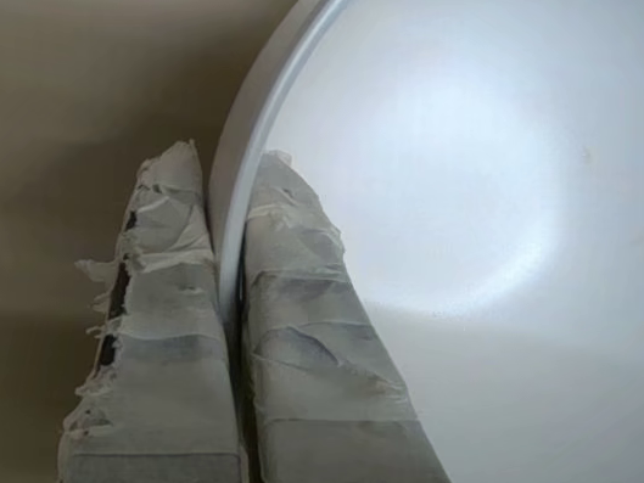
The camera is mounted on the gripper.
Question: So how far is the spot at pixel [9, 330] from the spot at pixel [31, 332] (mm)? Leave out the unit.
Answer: 5

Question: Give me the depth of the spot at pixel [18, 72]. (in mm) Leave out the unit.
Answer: 166

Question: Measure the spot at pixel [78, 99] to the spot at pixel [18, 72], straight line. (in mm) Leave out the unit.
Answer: 14

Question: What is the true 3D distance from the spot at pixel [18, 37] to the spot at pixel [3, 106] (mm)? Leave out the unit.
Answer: 16

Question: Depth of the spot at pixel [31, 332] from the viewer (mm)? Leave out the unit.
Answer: 187

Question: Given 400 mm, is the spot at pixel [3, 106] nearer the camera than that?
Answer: yes

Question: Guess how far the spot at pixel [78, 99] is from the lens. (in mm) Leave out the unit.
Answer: 171

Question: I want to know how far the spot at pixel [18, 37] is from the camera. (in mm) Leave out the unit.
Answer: 163

